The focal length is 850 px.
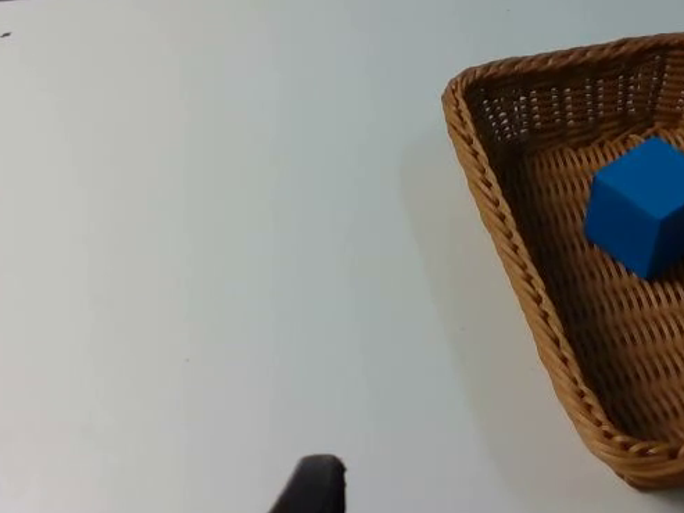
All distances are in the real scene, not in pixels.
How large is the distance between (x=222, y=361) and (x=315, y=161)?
0.576 feet

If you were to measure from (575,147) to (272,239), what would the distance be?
0.214m

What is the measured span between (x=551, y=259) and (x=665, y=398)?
109mm

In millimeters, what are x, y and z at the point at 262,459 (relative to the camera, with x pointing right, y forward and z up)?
(-41, 445, -106)

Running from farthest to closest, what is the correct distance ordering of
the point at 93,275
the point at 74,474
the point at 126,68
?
the point at 126,68 > the point at 93,275 > the point at 74,474

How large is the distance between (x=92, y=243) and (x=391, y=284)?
200 millimetres

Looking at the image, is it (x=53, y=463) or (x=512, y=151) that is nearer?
(x=53, y=463)

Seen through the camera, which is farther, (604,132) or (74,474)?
(604,132)

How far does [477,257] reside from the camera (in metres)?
0.527

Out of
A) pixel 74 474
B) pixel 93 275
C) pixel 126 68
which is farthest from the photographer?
pixel 126 68

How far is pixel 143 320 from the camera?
0.517m

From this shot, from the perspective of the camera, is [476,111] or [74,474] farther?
[476,111]

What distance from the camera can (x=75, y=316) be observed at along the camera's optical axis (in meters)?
0.523

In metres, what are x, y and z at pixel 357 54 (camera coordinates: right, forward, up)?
(0.012, 0.684, 0.161)

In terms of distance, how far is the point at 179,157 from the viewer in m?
0.617

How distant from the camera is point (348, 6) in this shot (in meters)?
0.734

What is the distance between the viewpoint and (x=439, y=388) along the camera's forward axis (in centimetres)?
46.5

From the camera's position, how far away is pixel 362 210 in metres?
0.565

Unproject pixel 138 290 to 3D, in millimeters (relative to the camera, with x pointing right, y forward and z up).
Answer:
(-126, 533, -21)

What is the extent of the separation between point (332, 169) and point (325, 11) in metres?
0.201

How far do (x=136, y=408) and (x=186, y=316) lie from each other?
0.065 meters

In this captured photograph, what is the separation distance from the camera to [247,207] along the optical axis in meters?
0.575

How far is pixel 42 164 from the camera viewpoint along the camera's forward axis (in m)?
0.623
